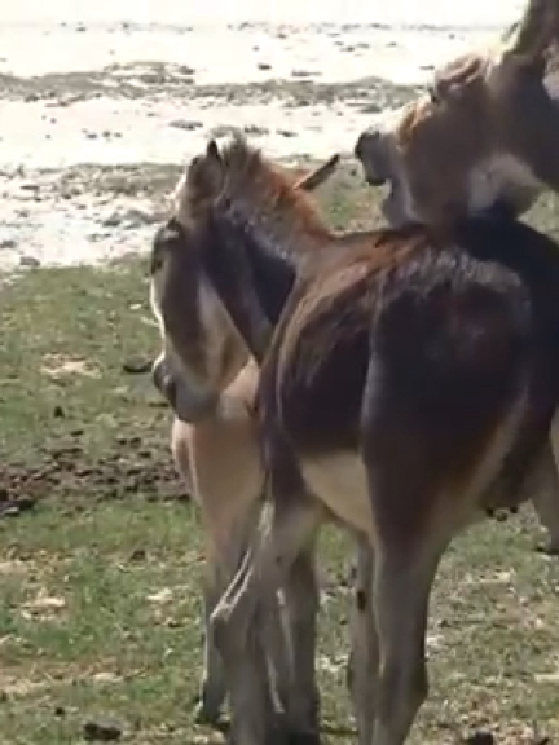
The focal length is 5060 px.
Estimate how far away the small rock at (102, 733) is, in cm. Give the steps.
Edges: (82, 731), (122, 733)
Real size: about 13.6 cm
Apparent size = sqrt((122 - 82)^2 + (733 - 731)^2) = 40 px
Depth = focal length * real size / apparent size = 5060 * 13.6 / 40 = 1720.4 cm
